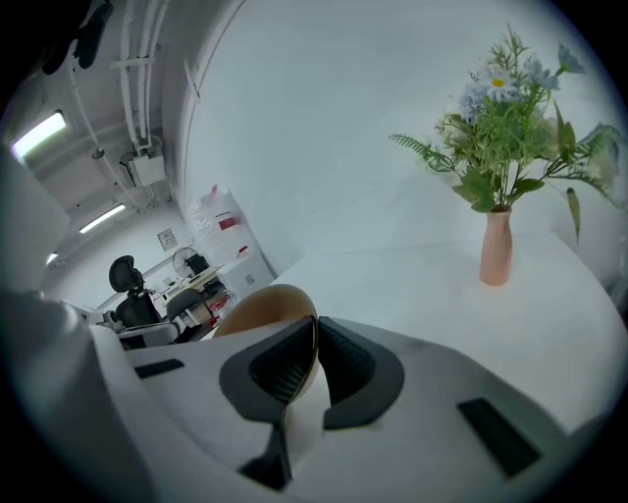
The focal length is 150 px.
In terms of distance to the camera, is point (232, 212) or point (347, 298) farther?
point (232, 212)

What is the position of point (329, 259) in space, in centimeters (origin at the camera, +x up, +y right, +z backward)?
(-4.8, 4.9, -57.3)

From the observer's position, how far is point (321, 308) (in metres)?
0.34

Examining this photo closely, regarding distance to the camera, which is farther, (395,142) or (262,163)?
(262,163)

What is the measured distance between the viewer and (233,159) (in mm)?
724

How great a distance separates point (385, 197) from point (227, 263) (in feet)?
3.37

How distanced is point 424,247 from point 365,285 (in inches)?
8.26

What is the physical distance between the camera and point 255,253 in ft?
3.25

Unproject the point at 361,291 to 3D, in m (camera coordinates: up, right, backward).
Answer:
(-0.104, 0.107, -0.335)

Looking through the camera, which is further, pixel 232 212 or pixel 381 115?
pixel 232 212

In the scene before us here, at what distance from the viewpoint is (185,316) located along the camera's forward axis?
2469mm

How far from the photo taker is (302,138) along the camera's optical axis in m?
0.43

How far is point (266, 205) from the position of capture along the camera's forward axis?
28.73 inches

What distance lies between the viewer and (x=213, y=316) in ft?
4.02

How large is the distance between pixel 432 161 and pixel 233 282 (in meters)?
1.06

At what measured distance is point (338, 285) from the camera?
39.7cm

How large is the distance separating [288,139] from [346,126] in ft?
0.75
